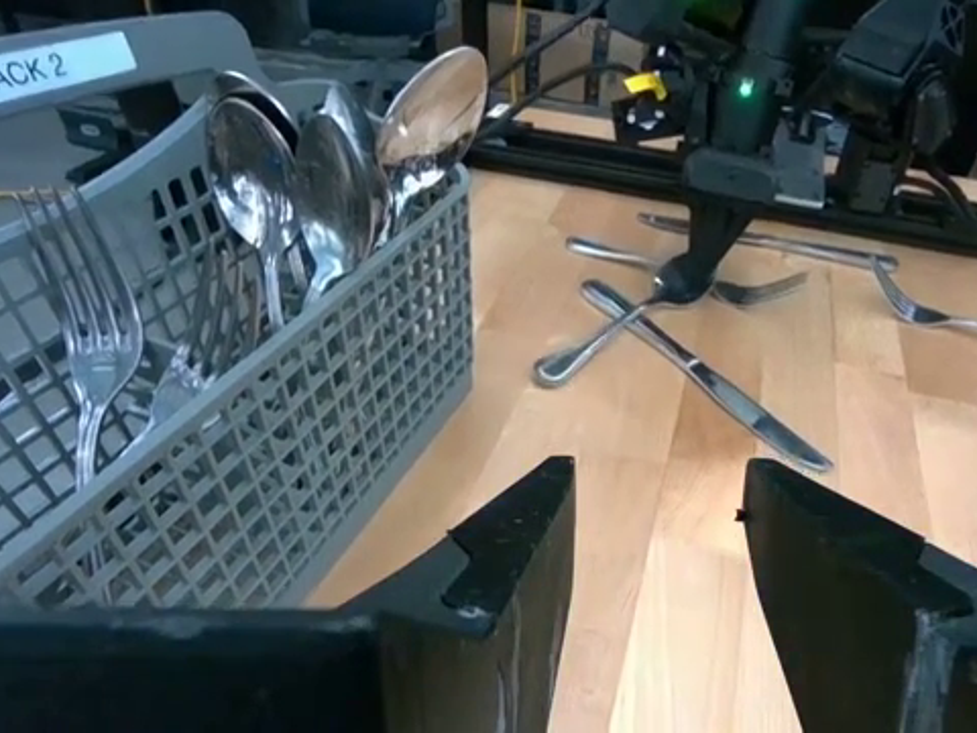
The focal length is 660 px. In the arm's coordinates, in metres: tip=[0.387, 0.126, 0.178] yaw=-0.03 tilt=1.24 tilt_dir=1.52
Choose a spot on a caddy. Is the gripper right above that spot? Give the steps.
Caddy: pixel (228, 426)
Going straight down, the gripper lands: below the image
Error right in the image ≈ -0.117 m
Error up in the image ≈ 0.077 m
Image right, in the arm's axes = (cos(yaw), sin(yaw)) = (cos(-0.03), sin(-0.03)) = (1.000, -0.030)
Image up, in the arm's axes = (-sin(yaw), cos(yaw)) = (0.030, 1.000)
Move = error right × image right + error up × image up = -0.117 × (1.000, -0.030) + 0.077 × (0.030, 1.000) = (-0.115, 0.081) m
Goal = tip + move = (0.387, 0.126) + (-0.115, 0.081) = (0.272, 0.207) m
Length of the move = √((-0.115)² + 0.081²) = 0.141 m
Lined up (within 0.02 m)? 0.141 ≥ 0.02, so no
